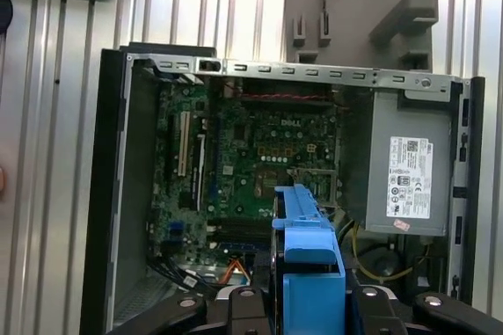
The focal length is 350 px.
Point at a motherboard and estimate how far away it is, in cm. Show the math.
Pixel: (237, 146)
Endpoints: (154, 170), (338, 185)
Size in the image = √((338 − 154)² + (185 − 170)²) = 185 px
Real size ≈ 24.5 cm
Distance from the camera = focal length × real size ÷ size in the image = 350 × 24.5 ÷ 185 = 46.4 cm
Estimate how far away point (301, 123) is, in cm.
47.8
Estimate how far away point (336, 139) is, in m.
0.479
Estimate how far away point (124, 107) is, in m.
0.322
